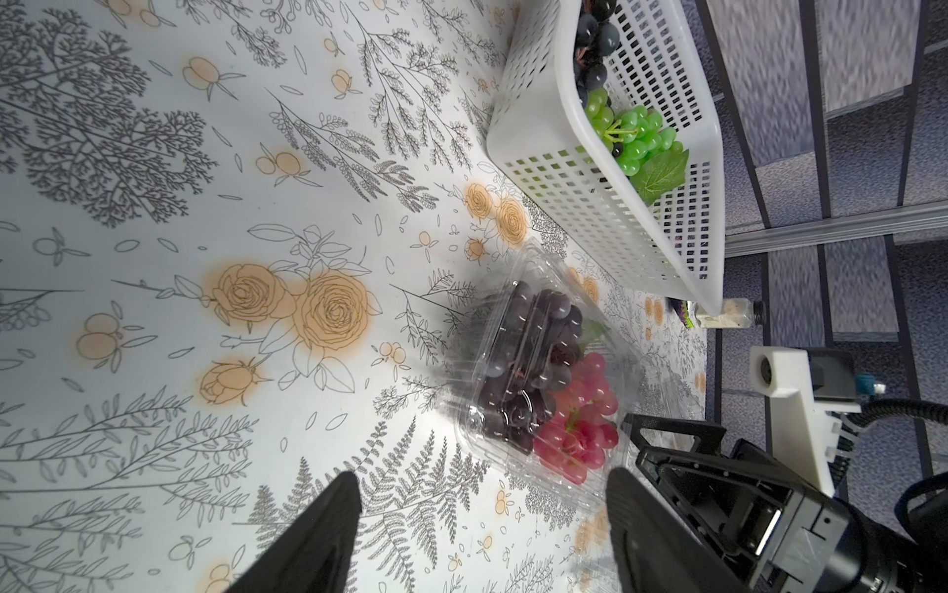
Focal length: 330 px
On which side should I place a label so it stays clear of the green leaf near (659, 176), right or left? left
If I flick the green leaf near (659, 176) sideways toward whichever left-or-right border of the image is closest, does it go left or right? right
